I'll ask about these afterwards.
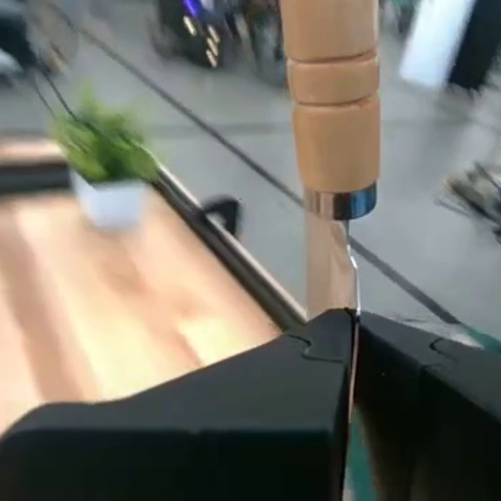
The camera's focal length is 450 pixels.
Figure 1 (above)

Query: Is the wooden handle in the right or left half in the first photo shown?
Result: right
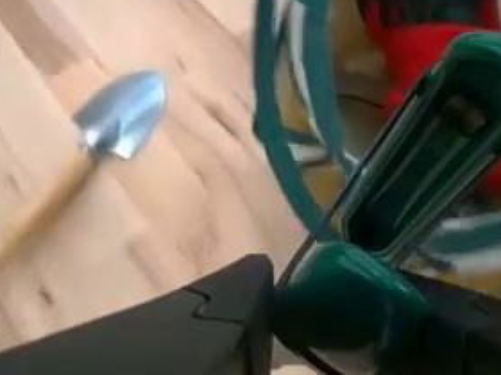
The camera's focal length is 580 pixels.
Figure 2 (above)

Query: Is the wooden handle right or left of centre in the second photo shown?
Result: left
